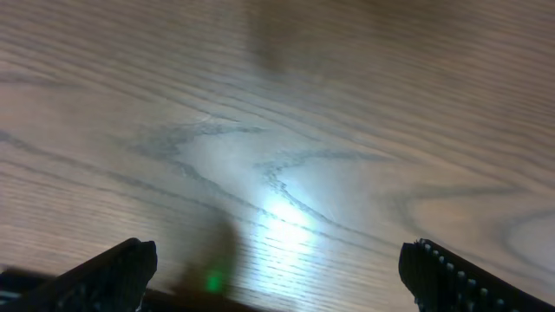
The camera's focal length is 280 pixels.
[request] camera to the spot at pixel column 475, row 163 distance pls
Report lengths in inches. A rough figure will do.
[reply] 9 inches from the camera.
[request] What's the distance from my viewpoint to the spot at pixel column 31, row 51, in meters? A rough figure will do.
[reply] 0.21 meters or so.
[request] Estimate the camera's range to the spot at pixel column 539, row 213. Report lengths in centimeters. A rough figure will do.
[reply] 24 centimeters or so.
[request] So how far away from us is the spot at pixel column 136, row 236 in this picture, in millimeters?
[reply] Depth: 261 millimeters.
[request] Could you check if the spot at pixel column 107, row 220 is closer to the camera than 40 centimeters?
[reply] yep
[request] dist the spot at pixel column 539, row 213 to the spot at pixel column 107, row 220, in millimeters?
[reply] Best guess: 379 millimeters.
